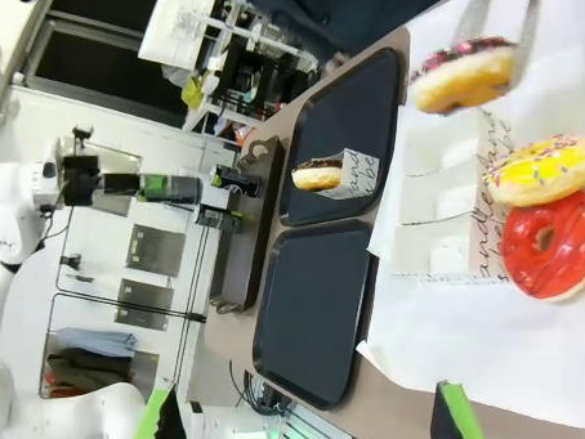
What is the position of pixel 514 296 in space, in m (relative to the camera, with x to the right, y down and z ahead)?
(0.189, 0.063, 0.362)

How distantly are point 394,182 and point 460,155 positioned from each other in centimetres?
10.5

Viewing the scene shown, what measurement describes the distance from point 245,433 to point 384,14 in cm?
91.5

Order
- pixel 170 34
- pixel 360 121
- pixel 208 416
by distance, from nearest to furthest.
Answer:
pixel 360 121 → pixel 208 416 → pixel 170 34

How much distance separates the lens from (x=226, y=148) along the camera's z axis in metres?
4.322

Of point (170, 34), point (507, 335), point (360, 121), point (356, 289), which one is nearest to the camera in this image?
point (507, 335)

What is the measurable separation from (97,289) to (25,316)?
2.352 ft

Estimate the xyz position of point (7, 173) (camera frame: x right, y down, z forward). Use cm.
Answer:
(-48.7, -8.9, 69.4)

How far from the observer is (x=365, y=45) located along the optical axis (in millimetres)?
819

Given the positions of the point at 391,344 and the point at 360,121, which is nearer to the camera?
the point at 391,344

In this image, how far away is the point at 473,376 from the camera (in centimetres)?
37.1

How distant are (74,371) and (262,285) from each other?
11.015 ft

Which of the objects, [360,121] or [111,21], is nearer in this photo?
[360,121]

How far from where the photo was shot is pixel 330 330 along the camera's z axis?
638 mm

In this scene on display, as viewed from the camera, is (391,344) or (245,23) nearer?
(391,344)

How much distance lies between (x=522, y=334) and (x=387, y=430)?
8.25 inches

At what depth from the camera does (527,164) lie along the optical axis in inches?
12.03

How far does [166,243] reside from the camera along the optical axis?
3.923 metres

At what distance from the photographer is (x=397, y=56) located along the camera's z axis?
0.647m

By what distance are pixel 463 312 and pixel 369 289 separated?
0.593ft

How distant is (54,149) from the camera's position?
27.62 inches

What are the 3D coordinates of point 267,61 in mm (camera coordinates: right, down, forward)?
(-161, -1023, 2892)

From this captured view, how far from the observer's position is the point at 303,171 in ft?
2.152
